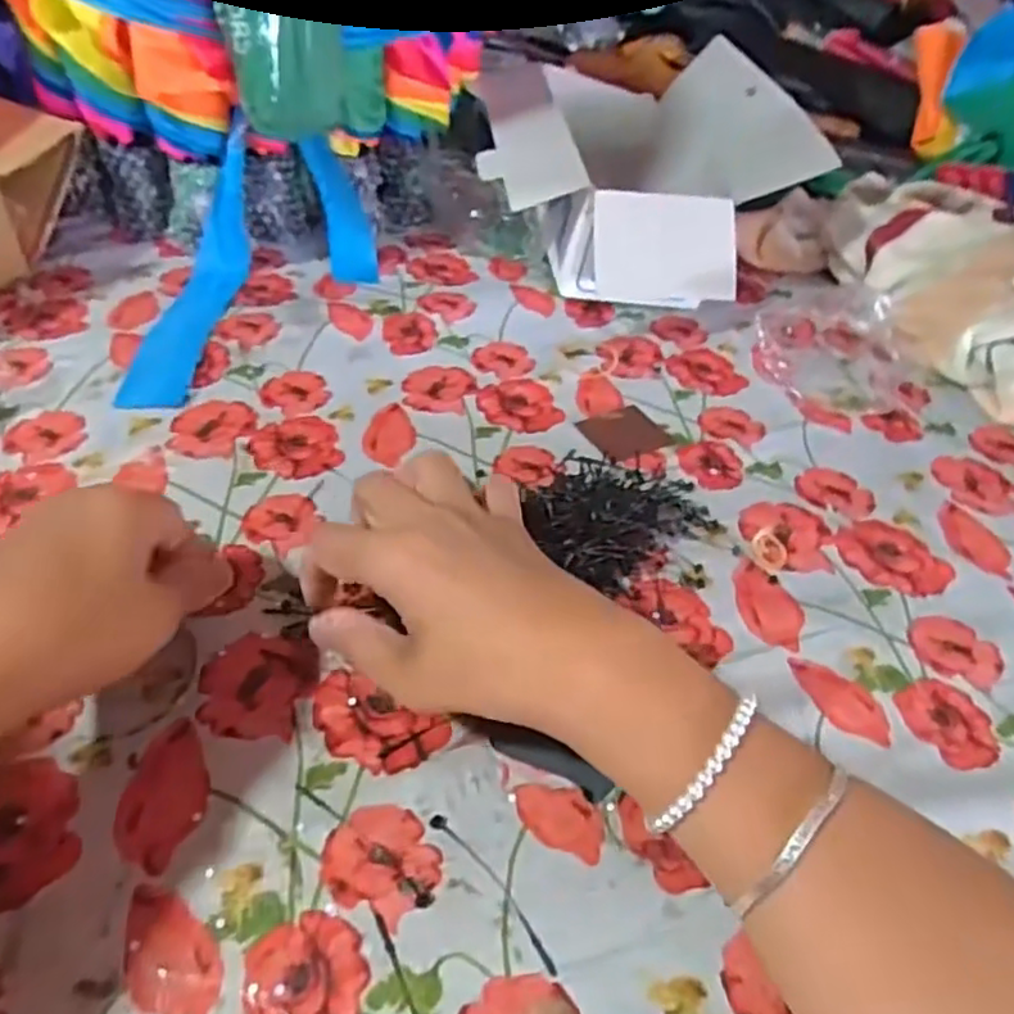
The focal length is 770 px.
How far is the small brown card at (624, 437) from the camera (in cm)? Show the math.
Edge pixels: (576, 424), (672, 442)
Real size ≈ 5.7 cm
Apparent size = sqrt((672 - 576)^2 + (442 - 424)^2) = 98 px
Distance from the camera = focal length * real size / apparent size = 770 * 5.7 / 98 = 44.8 cm
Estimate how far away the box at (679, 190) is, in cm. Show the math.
Edge pixels: (475, 166), (839, 166)
Real size ≈ 29.4 cm
Apparent size = 839 - 475 = 364 px
Distance from the camera = focal length * real size / apparent size = 770 * 29.4 / 364 = 62.2 cm
